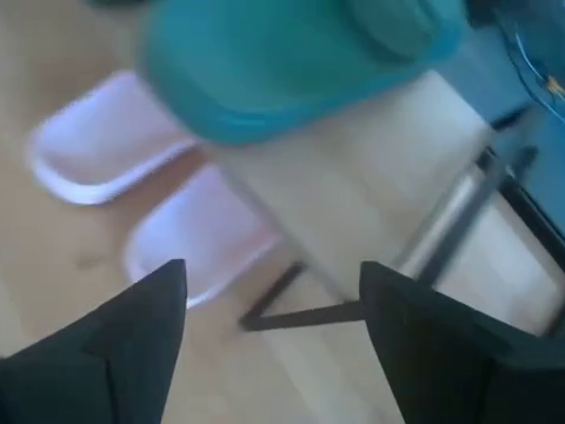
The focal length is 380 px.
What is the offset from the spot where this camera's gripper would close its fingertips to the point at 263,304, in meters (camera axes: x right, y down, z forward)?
(-0.016, 0.060, 0.216)

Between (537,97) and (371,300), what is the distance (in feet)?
9.627

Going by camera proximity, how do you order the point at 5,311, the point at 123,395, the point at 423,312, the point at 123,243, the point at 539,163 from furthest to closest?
the point at 539,163 > the point at 123,243 > the point at 5,311 > the point at 423,312 > the point at 123,395

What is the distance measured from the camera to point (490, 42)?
2.538 meters

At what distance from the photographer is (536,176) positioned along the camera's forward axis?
7.051ft

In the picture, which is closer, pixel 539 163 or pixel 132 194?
pixel 132 194

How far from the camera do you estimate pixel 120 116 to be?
0.331m

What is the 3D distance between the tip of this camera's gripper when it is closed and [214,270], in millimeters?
206

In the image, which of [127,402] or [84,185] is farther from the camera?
[84,185]

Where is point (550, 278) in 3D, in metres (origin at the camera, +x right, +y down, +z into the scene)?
(0.325, 0.081, 0.501)

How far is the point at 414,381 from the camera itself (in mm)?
84

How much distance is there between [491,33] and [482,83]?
1.798ft

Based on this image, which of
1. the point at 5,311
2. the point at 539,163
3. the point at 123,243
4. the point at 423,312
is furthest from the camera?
the point at 539,163

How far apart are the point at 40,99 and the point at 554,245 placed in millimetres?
600

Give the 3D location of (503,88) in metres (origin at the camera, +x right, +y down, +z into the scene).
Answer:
(1.284, -0.721, 2.374)

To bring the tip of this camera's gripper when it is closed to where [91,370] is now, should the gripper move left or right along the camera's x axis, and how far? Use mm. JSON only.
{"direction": "left", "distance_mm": 24}

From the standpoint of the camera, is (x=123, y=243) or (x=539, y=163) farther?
(x=539, y=163)

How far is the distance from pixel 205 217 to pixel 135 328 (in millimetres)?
263

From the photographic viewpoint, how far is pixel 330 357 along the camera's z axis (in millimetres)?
333

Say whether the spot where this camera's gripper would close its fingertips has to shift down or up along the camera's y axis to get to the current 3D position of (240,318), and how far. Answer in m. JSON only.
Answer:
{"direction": "down", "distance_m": 0.069}

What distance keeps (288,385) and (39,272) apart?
208mm

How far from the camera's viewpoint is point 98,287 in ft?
0.902

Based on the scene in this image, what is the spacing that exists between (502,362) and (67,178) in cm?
30.9

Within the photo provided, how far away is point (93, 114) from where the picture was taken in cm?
31.7

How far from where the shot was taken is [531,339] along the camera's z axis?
6.9 cm

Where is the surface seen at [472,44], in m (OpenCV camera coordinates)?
(1.146, -1.018, 2.441)

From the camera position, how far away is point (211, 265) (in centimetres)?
30.7
